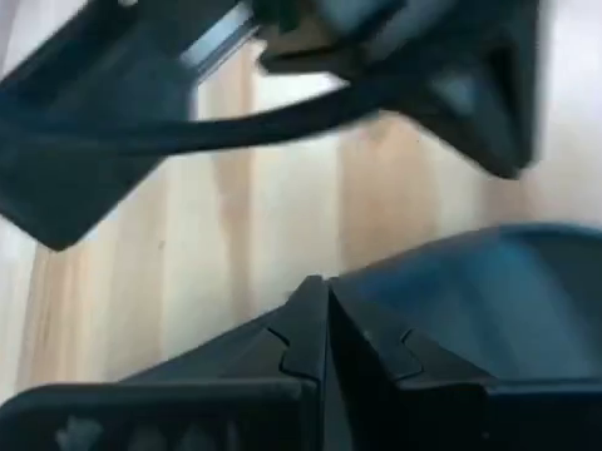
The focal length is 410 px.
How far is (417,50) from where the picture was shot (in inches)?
3.26

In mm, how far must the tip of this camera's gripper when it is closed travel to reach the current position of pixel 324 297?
20

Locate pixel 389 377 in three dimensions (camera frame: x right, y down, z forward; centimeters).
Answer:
(1.3, 2.2, 5.8)

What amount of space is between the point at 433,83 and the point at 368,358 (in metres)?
0.06

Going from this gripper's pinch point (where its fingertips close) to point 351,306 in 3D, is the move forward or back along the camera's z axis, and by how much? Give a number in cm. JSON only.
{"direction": "back", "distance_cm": 2.5}

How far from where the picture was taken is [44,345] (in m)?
0.20

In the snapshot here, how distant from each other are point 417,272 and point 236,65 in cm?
14.5

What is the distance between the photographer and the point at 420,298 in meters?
0.16

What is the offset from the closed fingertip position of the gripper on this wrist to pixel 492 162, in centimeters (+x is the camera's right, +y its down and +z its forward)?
(4.4, -3.7, 0.6)

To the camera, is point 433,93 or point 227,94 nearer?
point 433,93

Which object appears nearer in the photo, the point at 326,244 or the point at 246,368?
the point at 246,368

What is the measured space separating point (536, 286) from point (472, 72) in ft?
0.32

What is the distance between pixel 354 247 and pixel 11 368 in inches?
7.10

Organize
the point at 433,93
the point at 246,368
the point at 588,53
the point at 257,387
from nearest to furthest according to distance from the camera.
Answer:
the point at 257,387
the point at 246,368
the point at 433,93
the point at 588,53

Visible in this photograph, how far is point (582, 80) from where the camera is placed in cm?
18.6

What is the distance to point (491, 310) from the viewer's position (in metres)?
0.16

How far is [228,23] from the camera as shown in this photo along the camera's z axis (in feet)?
0.26

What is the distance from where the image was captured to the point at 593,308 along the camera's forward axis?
0.15 m

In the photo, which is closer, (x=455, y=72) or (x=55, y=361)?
(x=455, y=72)

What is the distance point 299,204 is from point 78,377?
13.4 centimetres

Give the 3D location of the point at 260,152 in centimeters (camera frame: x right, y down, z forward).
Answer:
(-2.1, -3.7, 20.6)

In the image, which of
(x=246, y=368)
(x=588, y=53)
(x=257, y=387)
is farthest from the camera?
(x=588, y=53)

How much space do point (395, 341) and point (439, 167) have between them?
13.7 cm

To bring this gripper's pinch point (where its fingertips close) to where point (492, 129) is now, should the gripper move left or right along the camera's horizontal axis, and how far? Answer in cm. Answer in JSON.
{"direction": "right", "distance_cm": 4.1}

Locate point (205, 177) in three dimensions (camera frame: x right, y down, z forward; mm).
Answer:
(-49, -25, 207)

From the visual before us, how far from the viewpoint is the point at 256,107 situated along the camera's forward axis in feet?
0.70

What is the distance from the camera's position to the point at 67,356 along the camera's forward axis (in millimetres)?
197
